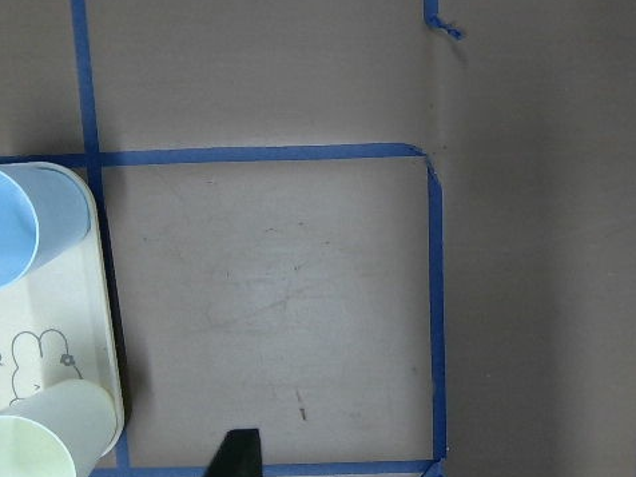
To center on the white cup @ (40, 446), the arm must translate left.
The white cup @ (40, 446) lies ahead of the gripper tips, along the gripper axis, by 289 mm.
